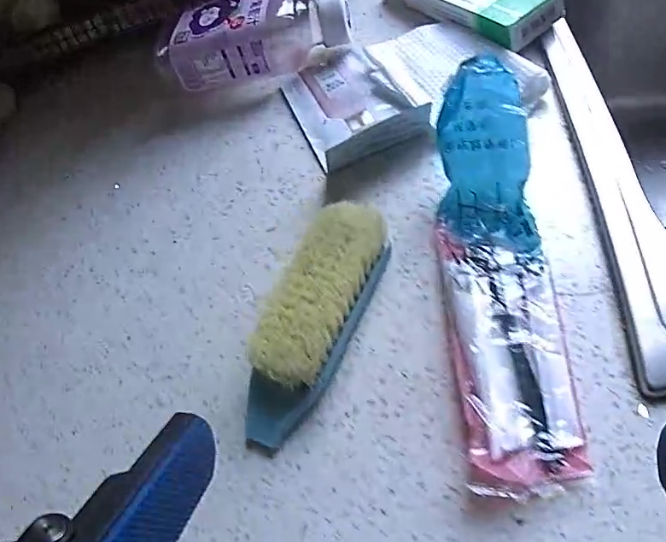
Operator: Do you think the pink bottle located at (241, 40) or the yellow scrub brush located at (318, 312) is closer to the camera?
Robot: The yellow scrub brush.
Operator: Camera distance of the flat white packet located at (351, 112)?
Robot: Approx. 303 mm.
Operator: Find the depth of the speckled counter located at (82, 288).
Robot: Approx. 294 mm.
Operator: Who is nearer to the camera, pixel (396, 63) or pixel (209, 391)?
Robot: Pixel (209, 391).
